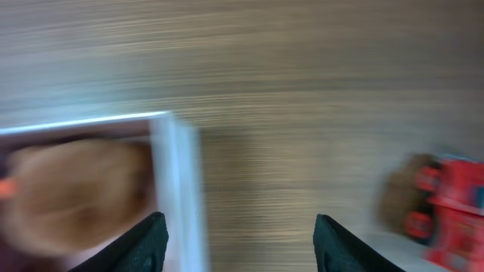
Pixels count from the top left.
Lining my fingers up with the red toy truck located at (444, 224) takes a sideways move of 6.9 in to the right.
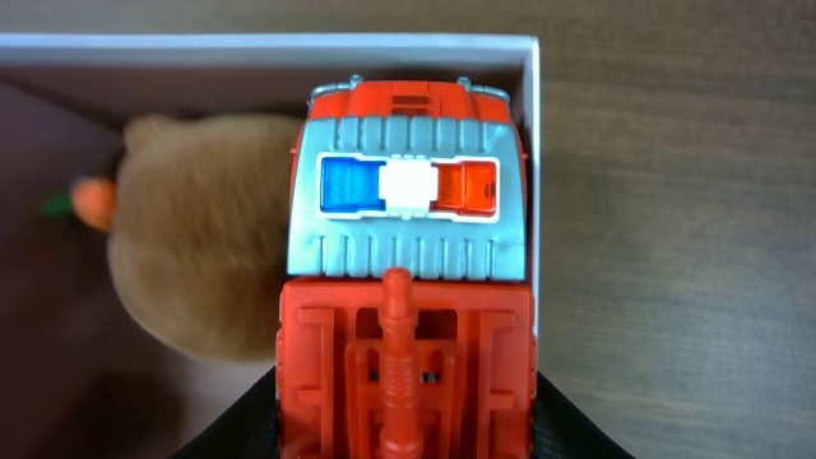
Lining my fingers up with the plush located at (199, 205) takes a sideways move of 2.6 in to the left.
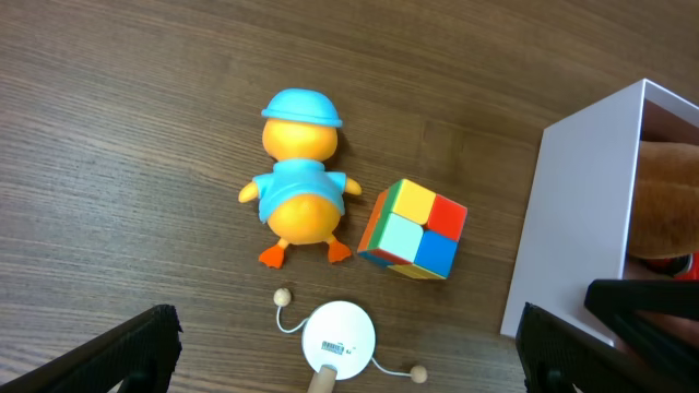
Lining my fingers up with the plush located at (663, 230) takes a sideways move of 9.1 in to the right.
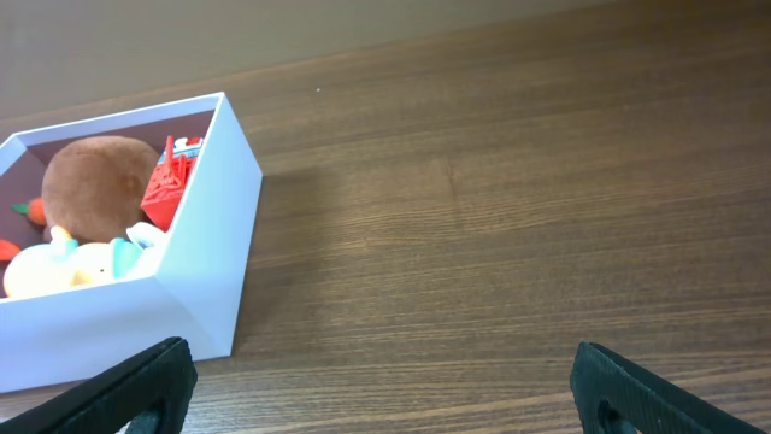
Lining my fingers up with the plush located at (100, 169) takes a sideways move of 8.4 in to the left.
